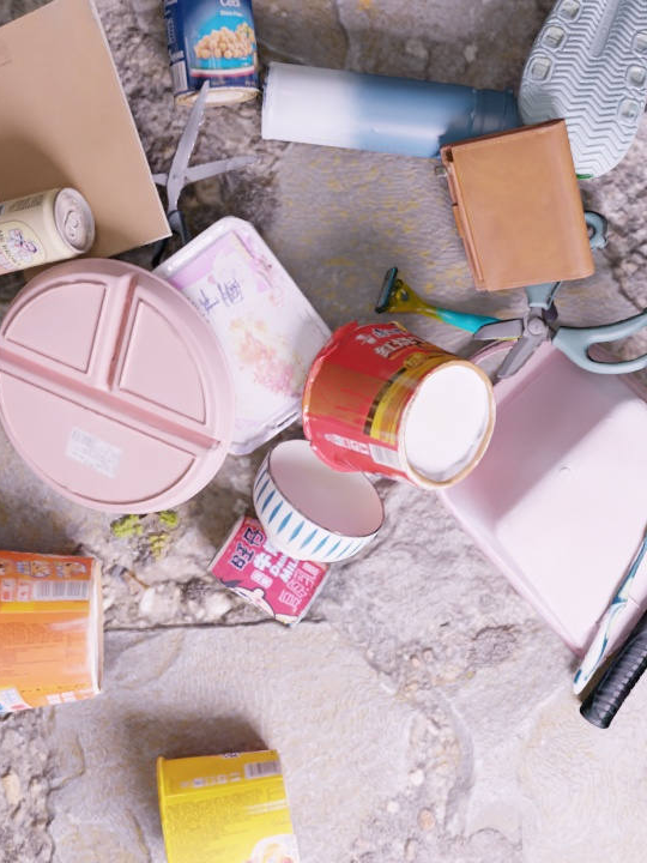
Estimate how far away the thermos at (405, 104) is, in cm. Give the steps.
Edge pixels: (262, 95), (519, 125)
Real size across the line of sight ≈ 21.9 cm
Size in the image = √((519 - 262)² + (125 - 95)²) = 259 px
Focal length ≈ 1100 px
Distance from the camera = focal length · real size / size in the image = 1100 · 21.9 / 259 = 93.0 cm
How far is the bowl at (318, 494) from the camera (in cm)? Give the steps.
Edge pixels: (258, 470), (373, 538)
Real size across the line of sight ≈ 11.6 cm
Size in the image = √((373 - 258)² + (538 - 470)²) = 134 px
Distance from the camera = focal length · real size / size in the image = 1100 · 11.6 / 134 = 95.2 cm
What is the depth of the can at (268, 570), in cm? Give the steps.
Edge pixels: (223, 542), (313, 600)
Real size across the line of sight ≈ 9.5 cm
Size in the image = √((313 - 223)² + (600 - 542)²) = 107 px
Distance from the camera = focal length · real size / size in the image = 1100 · 9.5 / 107 = 97.7 cm
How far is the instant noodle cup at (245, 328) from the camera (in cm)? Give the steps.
Edge pixels: (210, 225), (293, 424)
Real size across the line of sight ≈ 18.6 cm
Size in the image = √((293 - 210)² + (424 - 225)²) = 216 px
Distance from the camera = focal length · real size / size in the image = 1100 · 18.6 / 216 = 94.7 cm
